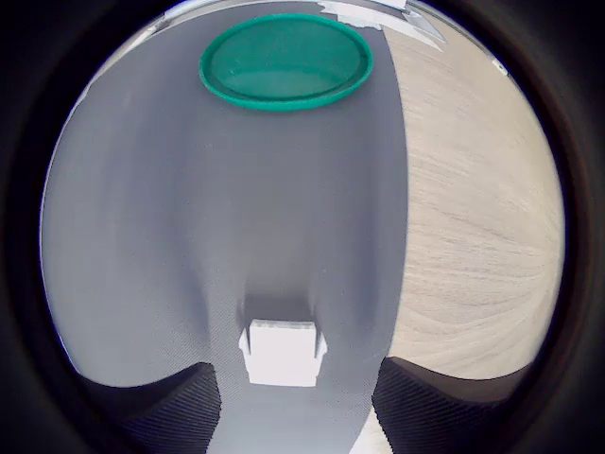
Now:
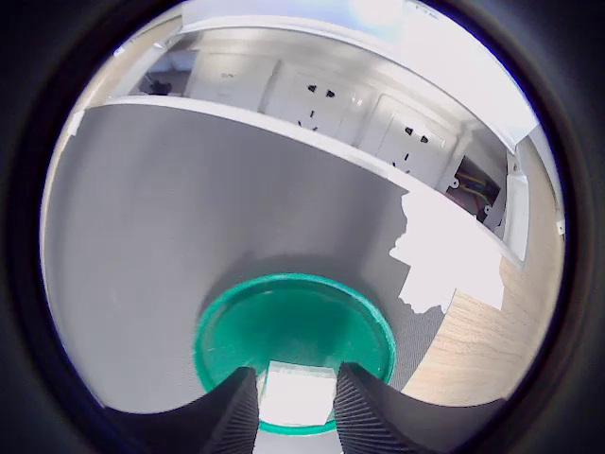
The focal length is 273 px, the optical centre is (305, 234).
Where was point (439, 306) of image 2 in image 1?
[374, 27]
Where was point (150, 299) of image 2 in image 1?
[167, 66]
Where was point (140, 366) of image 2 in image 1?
[129, 137]
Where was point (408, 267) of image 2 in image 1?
[337, 13]
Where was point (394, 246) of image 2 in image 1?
[323, 10]
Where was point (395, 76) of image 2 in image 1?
out of view
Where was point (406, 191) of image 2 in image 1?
[320, 1]
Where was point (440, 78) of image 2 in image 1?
out of view
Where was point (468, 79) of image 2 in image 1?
out of view
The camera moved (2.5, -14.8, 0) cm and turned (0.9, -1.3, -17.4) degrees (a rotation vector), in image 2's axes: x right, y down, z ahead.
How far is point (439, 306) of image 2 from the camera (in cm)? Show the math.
In image 1: (374, 27)
Lens distortion: too large to triangulate
Depth ≈ 10.3 cm
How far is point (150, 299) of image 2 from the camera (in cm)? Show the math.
In image 1: (167, 66)
Lens distortion: too large to triangulate
Depth ≈ 9.8 cm
